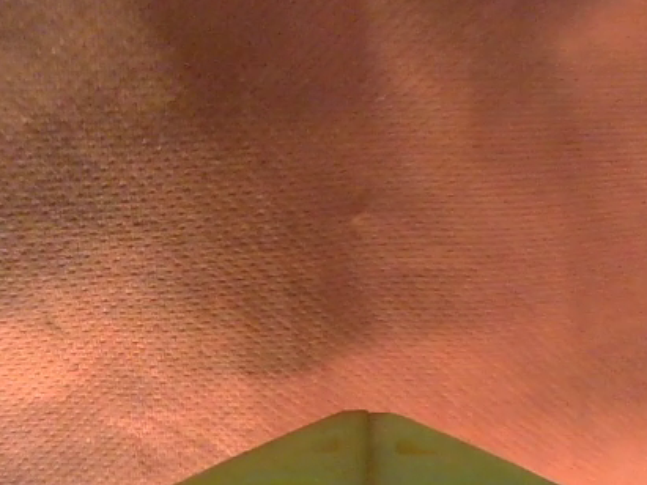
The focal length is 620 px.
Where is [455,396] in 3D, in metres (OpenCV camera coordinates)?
(0.027, 0.031, 0.122)

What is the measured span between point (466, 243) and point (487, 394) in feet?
0.111

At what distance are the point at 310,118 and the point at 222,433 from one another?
0.195 feet

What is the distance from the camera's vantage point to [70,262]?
100 mm

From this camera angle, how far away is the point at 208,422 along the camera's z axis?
0.372 ft

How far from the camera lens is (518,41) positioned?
10.5 cm

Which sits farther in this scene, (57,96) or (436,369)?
(436,369)

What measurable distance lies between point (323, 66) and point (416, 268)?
0.039m

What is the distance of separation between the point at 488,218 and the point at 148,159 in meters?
0.060

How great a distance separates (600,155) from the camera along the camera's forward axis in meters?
0.113

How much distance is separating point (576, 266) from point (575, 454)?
0.048 metres

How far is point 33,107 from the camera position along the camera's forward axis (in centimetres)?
9.2

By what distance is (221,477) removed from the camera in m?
0.071

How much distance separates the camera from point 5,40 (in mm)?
88

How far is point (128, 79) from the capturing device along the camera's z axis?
0.303ft

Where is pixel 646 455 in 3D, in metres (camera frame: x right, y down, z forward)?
(0.076, 0.050, 0.141)

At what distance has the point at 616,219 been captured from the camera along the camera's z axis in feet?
0.382

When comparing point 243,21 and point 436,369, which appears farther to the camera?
point 436,369

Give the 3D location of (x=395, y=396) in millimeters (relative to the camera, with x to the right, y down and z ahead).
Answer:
(14, 30, 119)

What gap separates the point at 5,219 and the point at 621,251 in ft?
0.363
